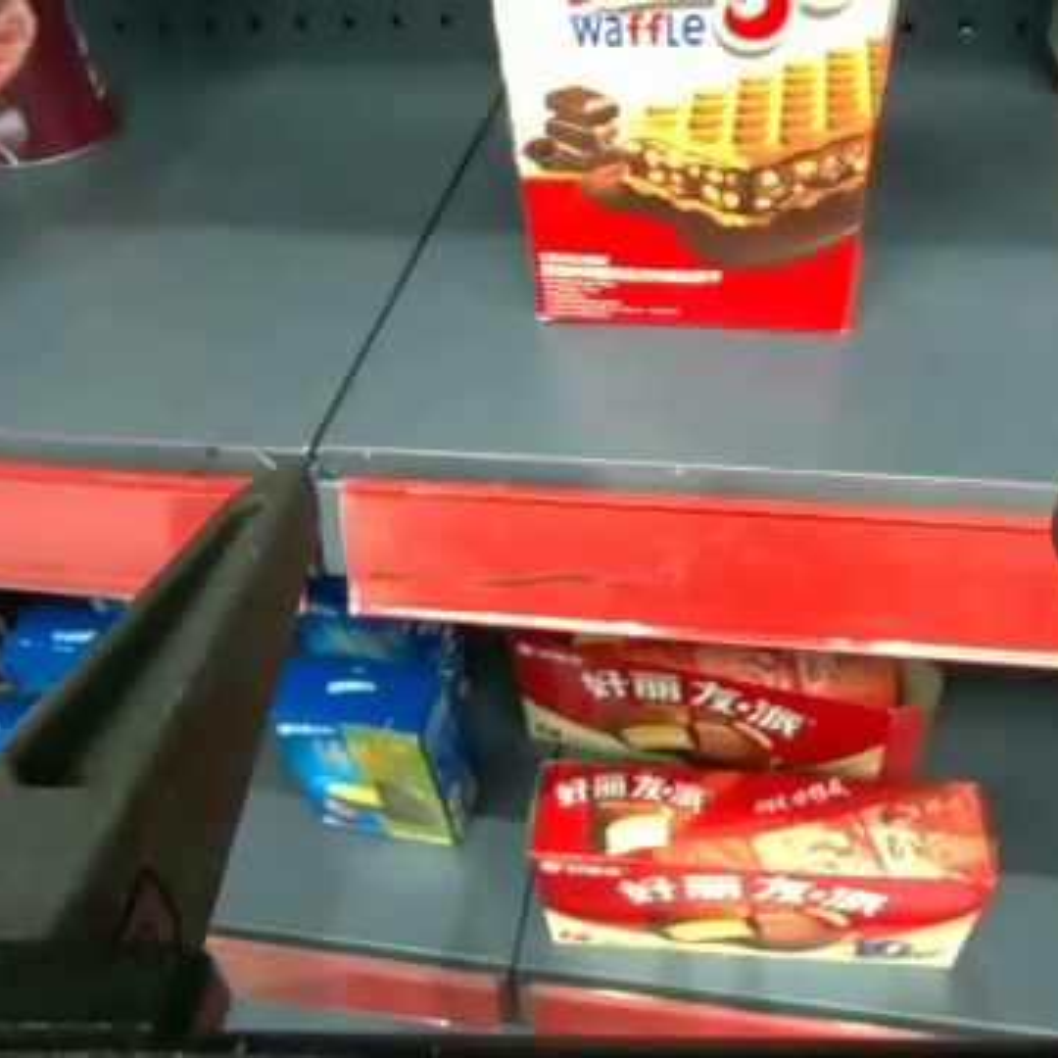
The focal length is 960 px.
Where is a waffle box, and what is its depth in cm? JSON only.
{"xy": [692, 862], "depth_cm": 51.1}
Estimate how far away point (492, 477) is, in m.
0.272
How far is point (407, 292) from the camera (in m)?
0.334
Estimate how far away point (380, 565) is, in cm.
28.1
